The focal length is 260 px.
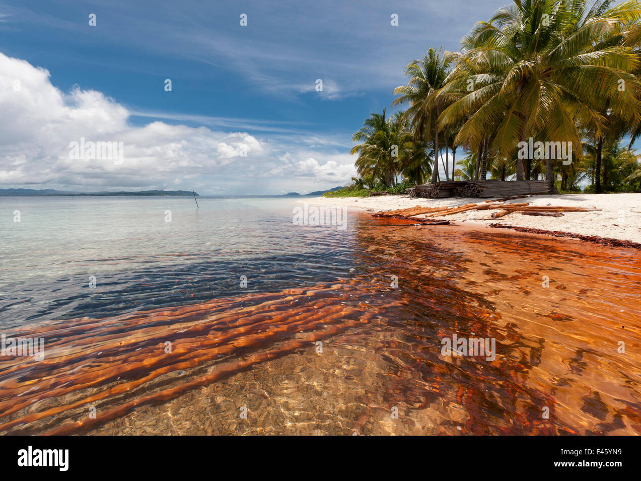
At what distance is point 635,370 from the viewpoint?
2694 mm

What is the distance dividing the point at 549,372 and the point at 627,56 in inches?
881

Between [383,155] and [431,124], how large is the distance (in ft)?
33.4

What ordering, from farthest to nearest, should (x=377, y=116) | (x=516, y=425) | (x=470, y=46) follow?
(x=377, y=116) > (x=470, y=46) > (x=516, y=425)

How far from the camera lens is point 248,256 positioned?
27.9 feet

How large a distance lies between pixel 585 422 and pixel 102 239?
635 inches

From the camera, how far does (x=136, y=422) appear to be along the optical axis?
2.14m

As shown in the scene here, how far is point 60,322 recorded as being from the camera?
405cm

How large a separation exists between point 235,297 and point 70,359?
237 cm

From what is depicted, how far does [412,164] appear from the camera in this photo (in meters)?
44.8

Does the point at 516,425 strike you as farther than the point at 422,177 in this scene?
No

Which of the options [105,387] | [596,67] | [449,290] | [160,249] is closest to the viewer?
[105,387]

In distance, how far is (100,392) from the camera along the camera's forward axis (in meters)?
2.54

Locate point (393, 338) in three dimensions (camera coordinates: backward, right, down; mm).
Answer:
(-3434, 949, 1274)

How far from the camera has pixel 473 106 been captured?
20.4 meters

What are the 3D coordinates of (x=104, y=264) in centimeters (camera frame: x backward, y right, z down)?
(-751, -617, 69)

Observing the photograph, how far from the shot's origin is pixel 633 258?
7.10 metres

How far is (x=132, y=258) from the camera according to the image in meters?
8.24

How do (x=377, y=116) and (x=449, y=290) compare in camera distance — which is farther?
(x=377, y=116)

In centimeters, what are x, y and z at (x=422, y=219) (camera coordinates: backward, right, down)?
(-1728, 673, -140)

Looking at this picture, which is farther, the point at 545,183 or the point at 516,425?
the point at 545,183

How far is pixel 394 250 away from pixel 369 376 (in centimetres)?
669

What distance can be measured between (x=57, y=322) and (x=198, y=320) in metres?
2.17
